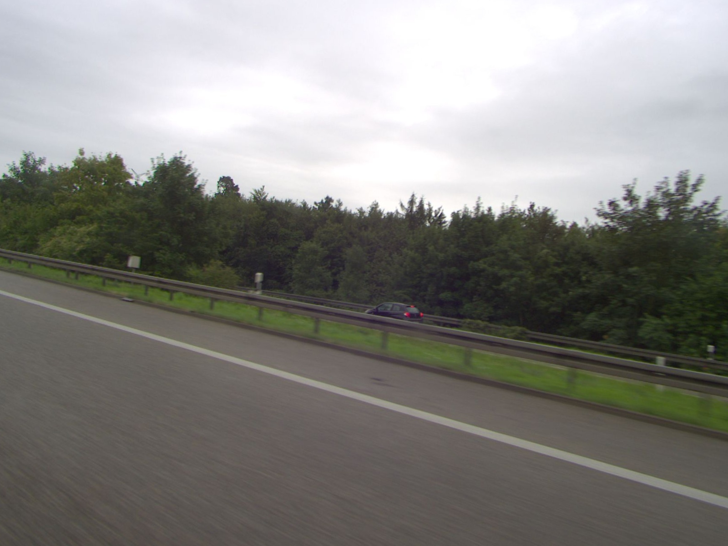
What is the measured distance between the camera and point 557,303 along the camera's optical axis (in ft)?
95.2

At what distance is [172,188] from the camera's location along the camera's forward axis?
24590mm

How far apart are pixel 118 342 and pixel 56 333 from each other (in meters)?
1.08

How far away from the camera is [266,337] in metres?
10.1

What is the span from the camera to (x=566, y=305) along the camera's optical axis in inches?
1175

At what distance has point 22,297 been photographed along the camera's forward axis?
1154 cm

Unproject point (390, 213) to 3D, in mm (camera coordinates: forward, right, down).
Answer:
(60272, 3548, -7680)

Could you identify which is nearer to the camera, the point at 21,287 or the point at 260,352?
the point at 260,352

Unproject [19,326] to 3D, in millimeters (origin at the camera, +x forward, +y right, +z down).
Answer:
(7720, -5899, 886)

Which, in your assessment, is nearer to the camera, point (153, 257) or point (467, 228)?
point (153, 257)

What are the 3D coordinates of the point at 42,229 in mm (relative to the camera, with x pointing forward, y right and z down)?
(26701, -18982, -2483)

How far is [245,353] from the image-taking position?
26.3ft

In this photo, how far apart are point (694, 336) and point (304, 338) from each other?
19.2 metres

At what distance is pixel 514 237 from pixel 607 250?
254 inches

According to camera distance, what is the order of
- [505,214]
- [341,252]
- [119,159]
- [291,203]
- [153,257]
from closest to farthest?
[153,257] < [119,159] < [505,214] < [341,252] < [291,203]

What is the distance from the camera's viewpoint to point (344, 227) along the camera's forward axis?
59048 millimetres

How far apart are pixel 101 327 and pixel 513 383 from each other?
7874 millimetres

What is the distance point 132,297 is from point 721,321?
24482 millimetres

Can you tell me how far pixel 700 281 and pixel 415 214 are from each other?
117 ft

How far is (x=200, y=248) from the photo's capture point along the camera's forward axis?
2594 centimetres

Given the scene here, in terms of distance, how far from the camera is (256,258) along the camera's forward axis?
204 ft

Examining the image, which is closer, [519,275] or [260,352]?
[260,352]

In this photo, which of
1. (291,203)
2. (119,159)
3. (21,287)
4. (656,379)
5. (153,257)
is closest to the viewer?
(656,379)
